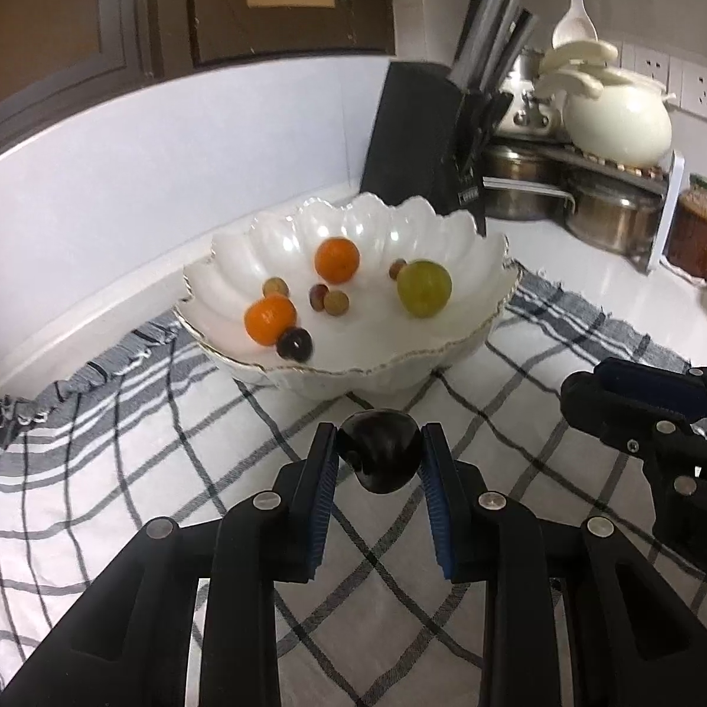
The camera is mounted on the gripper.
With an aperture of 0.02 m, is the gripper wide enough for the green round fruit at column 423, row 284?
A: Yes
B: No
B

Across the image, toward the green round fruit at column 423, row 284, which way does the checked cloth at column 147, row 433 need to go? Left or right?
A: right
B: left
A

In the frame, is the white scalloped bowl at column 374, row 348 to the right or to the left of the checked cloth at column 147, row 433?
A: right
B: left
A

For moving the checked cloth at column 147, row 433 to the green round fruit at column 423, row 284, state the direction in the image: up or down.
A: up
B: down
A

